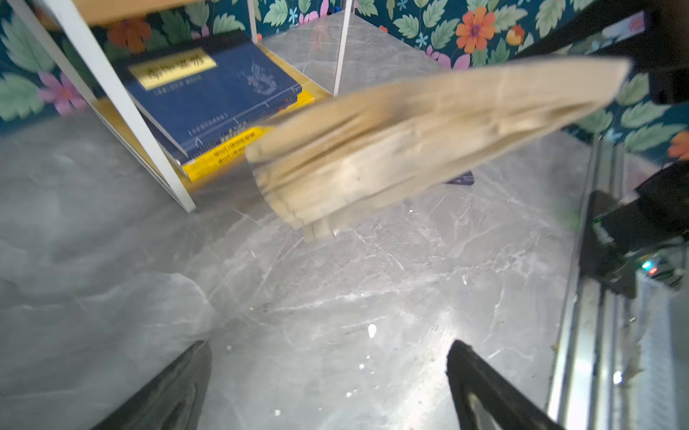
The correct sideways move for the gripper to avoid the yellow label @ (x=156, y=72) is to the right.
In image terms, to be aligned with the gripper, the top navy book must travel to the right.
